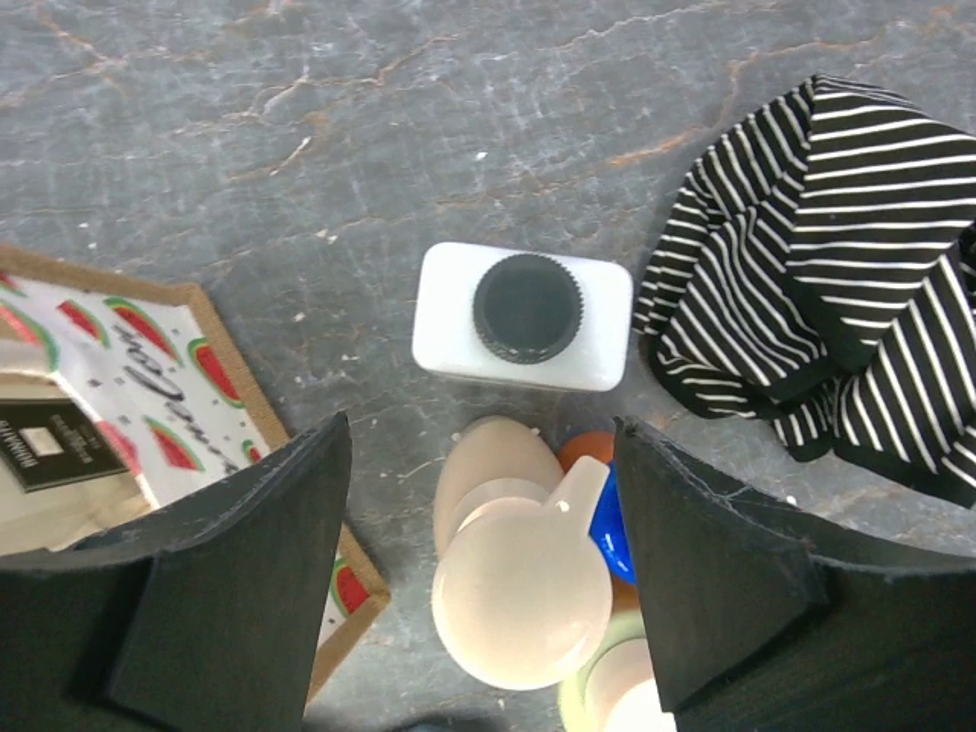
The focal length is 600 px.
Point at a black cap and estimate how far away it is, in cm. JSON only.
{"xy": [523, 316], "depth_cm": 19.1}
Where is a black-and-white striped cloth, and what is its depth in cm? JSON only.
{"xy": [839, 260], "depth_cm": 29.1}
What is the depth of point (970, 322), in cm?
27.0
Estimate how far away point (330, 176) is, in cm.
37.1
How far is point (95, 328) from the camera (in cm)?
23.6
